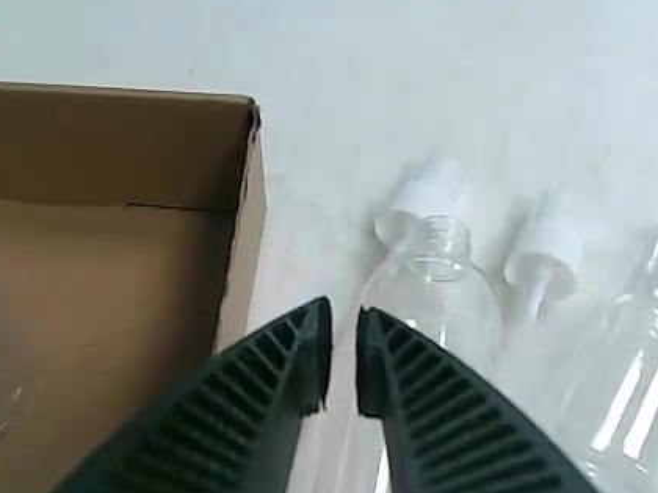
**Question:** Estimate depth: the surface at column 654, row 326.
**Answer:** 25 centimeters.

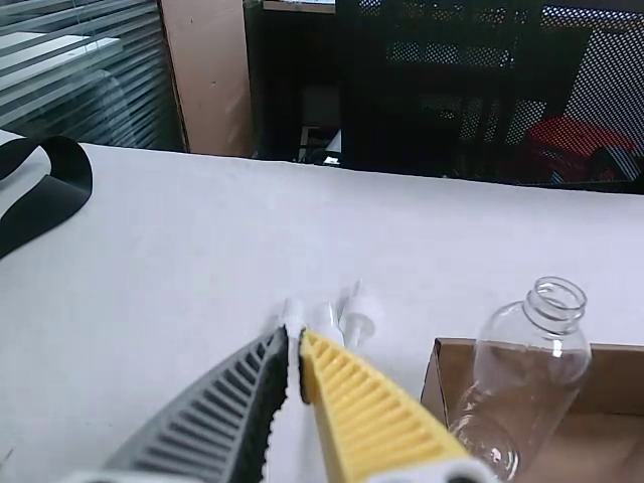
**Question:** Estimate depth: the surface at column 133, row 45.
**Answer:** 133 centimeters.

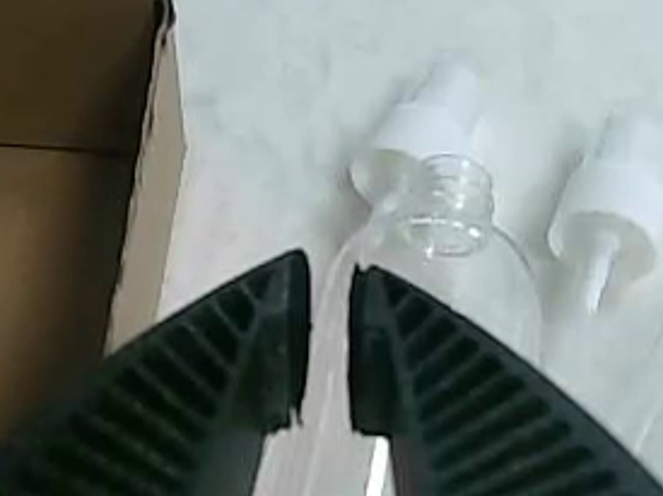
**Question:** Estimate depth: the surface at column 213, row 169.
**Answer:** 29 centimeters.

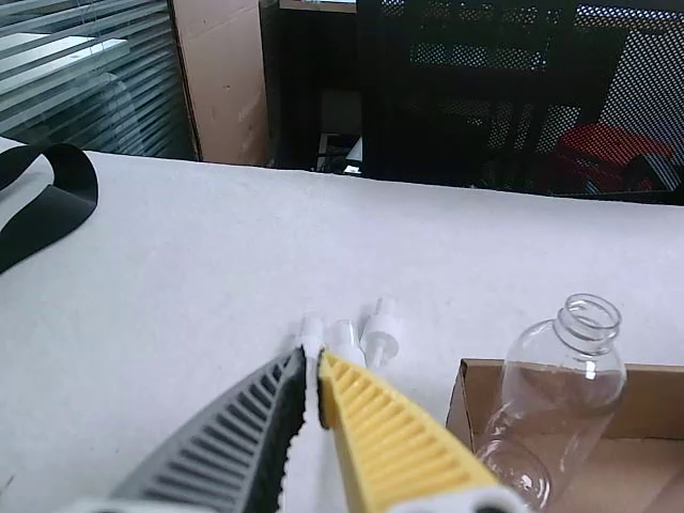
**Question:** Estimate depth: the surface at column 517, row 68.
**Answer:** 63 centimeters.

